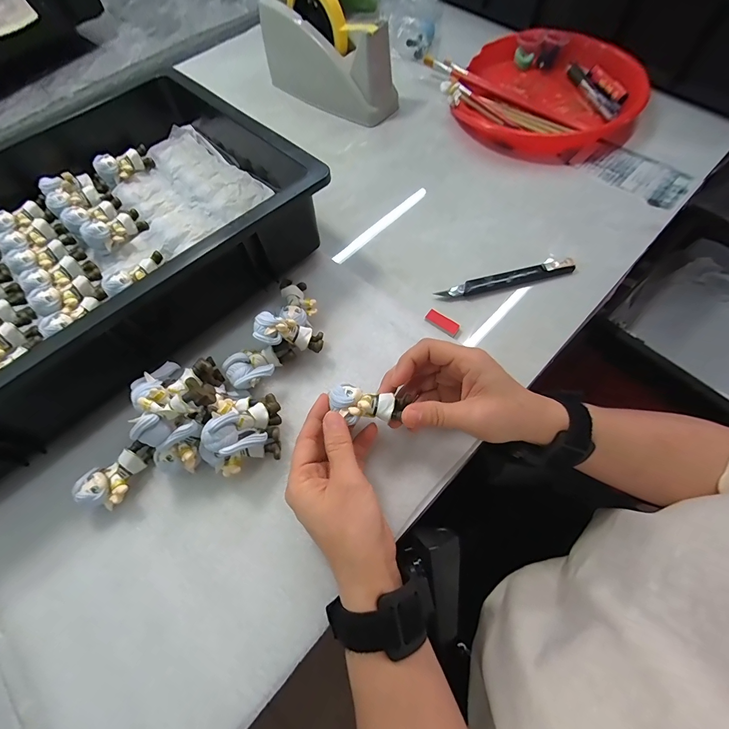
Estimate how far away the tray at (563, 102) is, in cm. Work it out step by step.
Opposite edges: (450, 107), (645, 107)
Real size across the view: about 27.5 cm
Size in pixels = 645 - 450 = 195 px
Focal length: about 350 px
Depth = focal length * real size / size in pixels = 350 * 27.5 / 195 = 49.4 cm
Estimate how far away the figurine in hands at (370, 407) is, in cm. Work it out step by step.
Opposite edges: (328, 400), (401, 414)
Real size across the view: about 5.7 cm
Size in pixels = sqrt((401 - 328)^2 + (414 - 400)^2) = 74 px
Depth = focal length * real size / size in pixels = 350 * 5.7 / 74 = 27.0 cm
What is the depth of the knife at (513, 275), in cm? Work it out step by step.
Opposite edges: (442, 298), (573, 262)
Real size across the view: about 14.2 cm
Size in pixels = sqrt((573 - 442)^2 + (298 - 262)^2) = 136 px
Depth = focal length * real size / size in pixels = 350 * 14.2 / 136 = 36.5 cm
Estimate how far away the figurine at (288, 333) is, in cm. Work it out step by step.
Opposite edges: (253, 324), (323, 344)
Real size across the view: about 6.5 cm
Size in pixels = sqrt((323 - 253)^2 + (344 - 324)^2) = 73 px
Depth = focal length * real size / size in pixels = 350 * 6.5 / 73 = 31.2 cm
